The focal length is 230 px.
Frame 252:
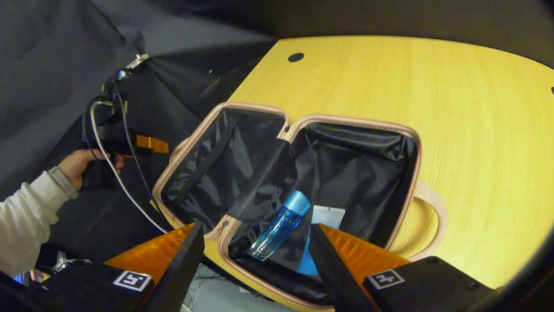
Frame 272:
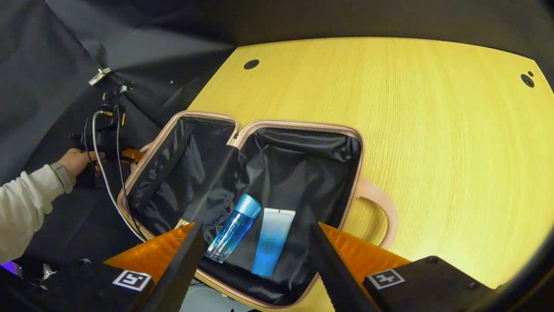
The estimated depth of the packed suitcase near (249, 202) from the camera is 38 centimeters.
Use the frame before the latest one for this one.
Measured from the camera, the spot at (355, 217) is 33 centimeters away.
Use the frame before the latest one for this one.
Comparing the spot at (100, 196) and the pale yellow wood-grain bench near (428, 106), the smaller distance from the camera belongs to the pale yellow wood-grain bench near (428, 106).
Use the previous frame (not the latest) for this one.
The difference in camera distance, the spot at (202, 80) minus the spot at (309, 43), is 14 centimeters.
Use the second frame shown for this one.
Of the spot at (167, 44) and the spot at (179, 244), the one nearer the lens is the spot at (179, 244).
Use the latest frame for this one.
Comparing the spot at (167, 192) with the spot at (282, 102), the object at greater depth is the spot at (282, 102).
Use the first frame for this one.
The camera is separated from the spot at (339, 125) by 40 centimeters.
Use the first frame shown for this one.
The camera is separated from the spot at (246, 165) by 44 centimeters.
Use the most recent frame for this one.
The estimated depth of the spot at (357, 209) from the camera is 34 centimeters.
